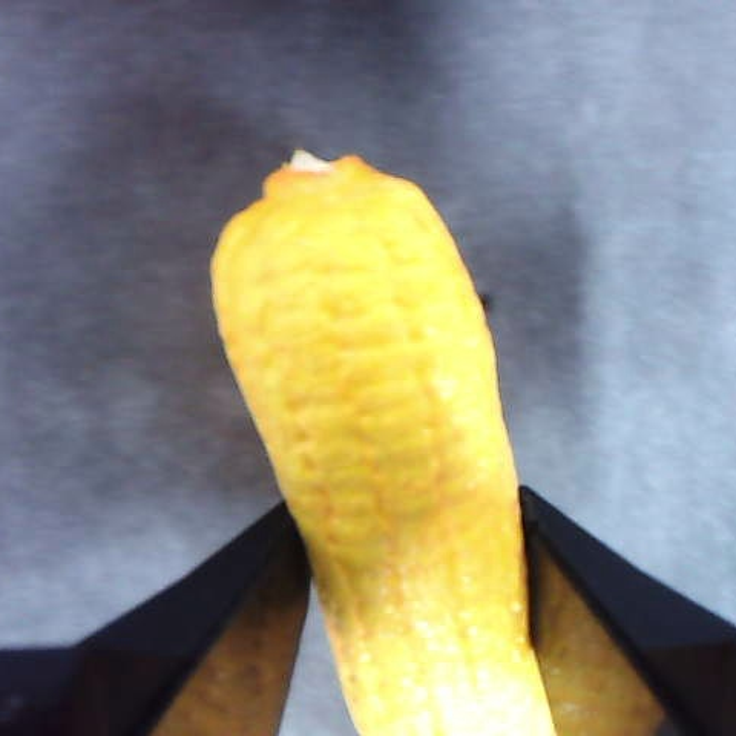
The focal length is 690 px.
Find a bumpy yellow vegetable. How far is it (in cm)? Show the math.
Pixel: (358, 338)
Endpoints: (283, 493), (502, 417)
Apparent span = sqrt((502 - 283)**2 + (493 - 417)**2) = 232 px
Real span ~ 3.7 cm
Distance from the camera = focal length * real span / apparent span = 690 * 3.7 / 232 = 11.0 cm
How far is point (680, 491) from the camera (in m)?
0.167
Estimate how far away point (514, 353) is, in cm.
15.2
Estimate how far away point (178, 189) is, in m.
0.131
